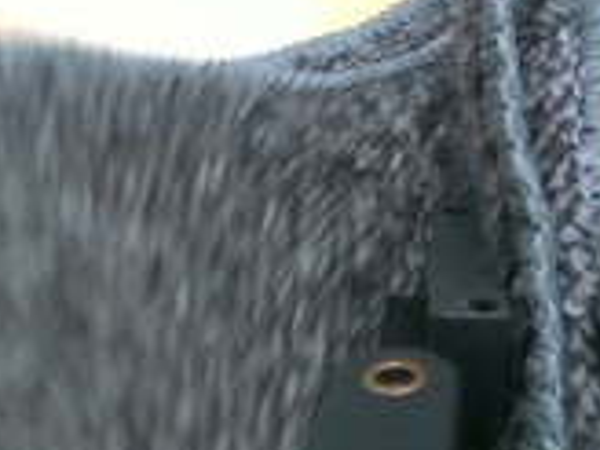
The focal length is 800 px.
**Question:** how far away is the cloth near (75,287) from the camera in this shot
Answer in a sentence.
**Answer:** Relative to the camera, the cloth near (75,287) sits at a depth of 214 mm.

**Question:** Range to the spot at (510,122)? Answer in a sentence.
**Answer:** Relative to the camera, the spot at (510,122) sits at a depth of 101 mm.

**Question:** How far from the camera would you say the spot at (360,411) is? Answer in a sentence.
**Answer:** The photo places the spot at (360,411) at a depth of 72 mm.

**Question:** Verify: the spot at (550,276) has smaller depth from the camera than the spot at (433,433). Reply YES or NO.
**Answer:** NO

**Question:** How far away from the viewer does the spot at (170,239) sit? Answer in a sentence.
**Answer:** From the viewpoint of this photo, the spot at (170,239) is 207 mm away.

